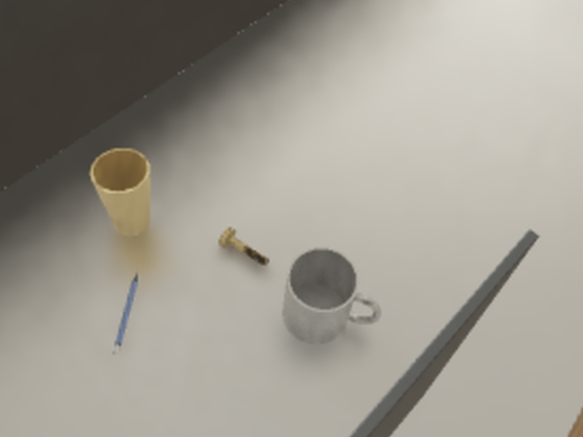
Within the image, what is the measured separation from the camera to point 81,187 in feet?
2.990

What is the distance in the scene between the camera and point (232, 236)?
86.2 cm

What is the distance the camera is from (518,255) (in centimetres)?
40.0

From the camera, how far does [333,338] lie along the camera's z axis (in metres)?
0.811

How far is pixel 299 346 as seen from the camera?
80.7 centimetres

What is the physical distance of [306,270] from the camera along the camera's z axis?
2.666 feet

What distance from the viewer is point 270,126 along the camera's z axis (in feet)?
3.263

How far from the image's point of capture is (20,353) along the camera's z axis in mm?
784
